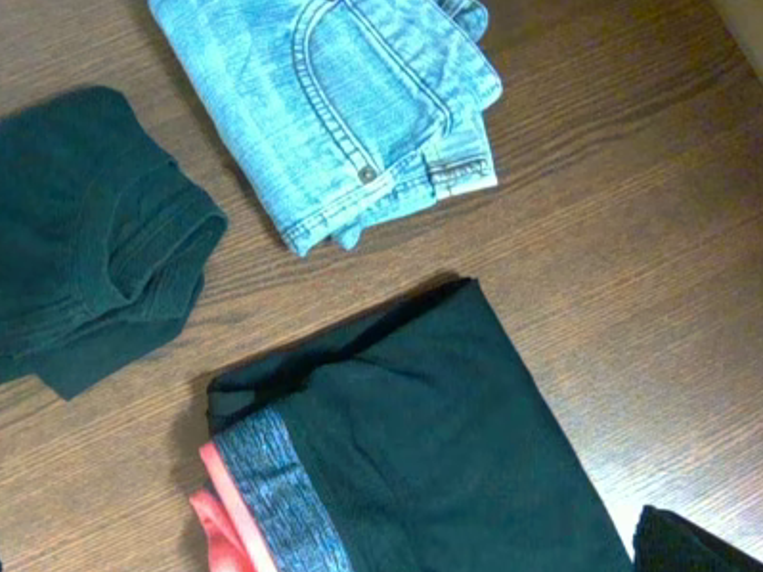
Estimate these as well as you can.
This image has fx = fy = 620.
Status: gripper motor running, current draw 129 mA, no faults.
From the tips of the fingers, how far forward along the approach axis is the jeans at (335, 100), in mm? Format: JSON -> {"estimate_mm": 297}
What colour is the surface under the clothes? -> Brown
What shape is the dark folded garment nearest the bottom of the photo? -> It is folded into a roughly rectangular shape.
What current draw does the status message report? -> The reported current draw is 129 mA.
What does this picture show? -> Several folded pieces of clothing, including a denim item and dark garments, lie on a wood-grain surface.
